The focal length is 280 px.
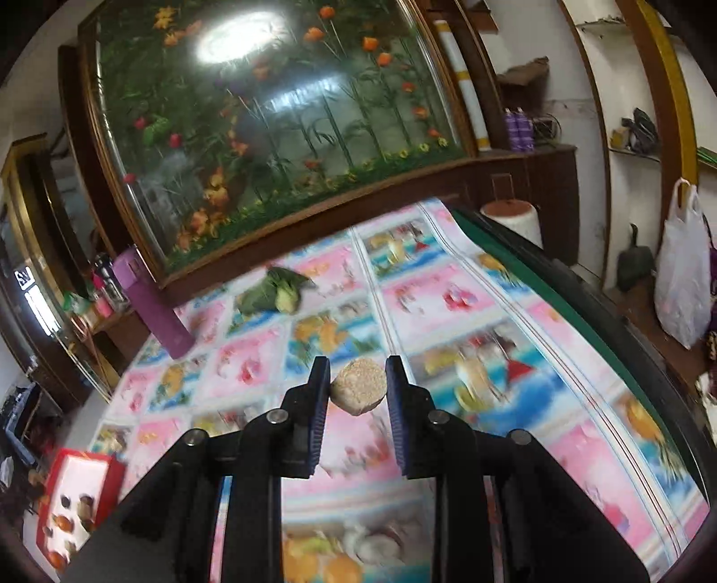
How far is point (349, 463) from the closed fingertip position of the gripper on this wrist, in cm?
12.6

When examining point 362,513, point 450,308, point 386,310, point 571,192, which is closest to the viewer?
point 362,513

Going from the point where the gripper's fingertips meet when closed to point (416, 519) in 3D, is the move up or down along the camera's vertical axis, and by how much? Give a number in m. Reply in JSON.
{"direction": "down", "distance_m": 0.119}

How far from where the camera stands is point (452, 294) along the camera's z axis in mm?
341

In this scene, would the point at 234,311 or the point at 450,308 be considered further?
the point at 234,311

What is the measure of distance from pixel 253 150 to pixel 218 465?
135.1 centimetres

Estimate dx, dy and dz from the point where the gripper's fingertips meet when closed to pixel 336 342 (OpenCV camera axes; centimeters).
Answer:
(-2.5, 2.2, 21.3)

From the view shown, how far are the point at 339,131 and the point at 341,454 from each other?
1.29 m

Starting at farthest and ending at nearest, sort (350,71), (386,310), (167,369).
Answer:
(350,71)
(167,369)
(386,310)

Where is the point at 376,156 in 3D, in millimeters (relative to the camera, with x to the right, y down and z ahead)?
(100, -664, 1201)

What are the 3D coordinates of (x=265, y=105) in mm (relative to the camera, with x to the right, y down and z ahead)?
(-412, -879, 1004)

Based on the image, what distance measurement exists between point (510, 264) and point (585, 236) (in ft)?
4.68

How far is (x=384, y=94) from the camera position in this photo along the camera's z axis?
1.05 meters

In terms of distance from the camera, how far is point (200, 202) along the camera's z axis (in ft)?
3.87

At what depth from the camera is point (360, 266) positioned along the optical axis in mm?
485

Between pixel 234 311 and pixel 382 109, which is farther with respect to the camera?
pixel 382 109

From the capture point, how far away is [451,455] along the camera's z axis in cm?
6.1

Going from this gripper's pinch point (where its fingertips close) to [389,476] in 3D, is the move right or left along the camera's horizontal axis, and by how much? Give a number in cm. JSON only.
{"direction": "right", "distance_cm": 2.5}

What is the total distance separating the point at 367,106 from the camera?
107.8 centimetres

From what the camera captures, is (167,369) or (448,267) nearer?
(448,267)

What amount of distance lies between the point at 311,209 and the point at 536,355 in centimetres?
115.9

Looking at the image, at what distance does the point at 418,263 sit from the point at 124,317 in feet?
5.38

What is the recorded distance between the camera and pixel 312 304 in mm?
445

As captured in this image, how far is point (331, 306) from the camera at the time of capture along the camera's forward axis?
42.2 centimetres

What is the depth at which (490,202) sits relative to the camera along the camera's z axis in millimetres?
1201

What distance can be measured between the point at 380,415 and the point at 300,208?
1180 millimetres

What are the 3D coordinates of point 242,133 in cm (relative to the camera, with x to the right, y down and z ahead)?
(-52.9, -76.0, 105.3)
